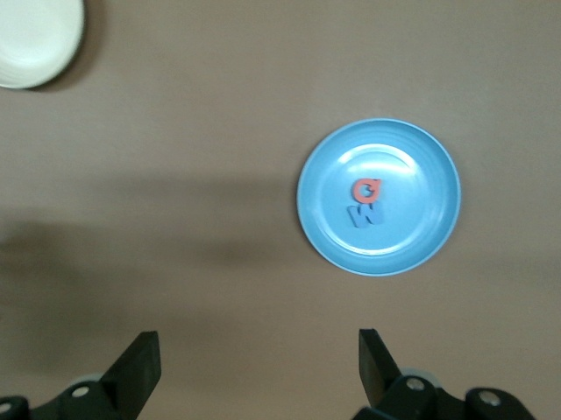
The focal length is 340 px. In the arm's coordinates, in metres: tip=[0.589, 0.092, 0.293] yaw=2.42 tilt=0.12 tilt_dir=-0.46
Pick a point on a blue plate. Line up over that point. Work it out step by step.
Blue plate: pixel (379, 199)
Going straight down, the gripper lands at: (297, 223)
Error right in the image ≈ 0.106 m
Error up in the image ≈ 0.034 m
Image right, in the arm's axes = (cos(yaw), sin(yaw)) = (cos(2.42), sin(2.42)) = (-0.751, 0.661)
Image up, in the arm's axes = (-sin(yaw), cos(yaw)) = (-0.661, -0.751)
Move = error right * image right + error up * image up = 0.106 * (-0.751, 0.661) + 0.034 * (-0.661, -0.751) = (-0.102, 0.045) m
Goal = tip + move = (0.589, 0.092) + (-0.102, 0.045) = (0.487, 0.137) m
Length of the move = sqrt((-0.102)^2 + 0.045^2) = 0.111 m
Lined up before the move (within 0.02 m)? 0.111 >= 0.02, so no
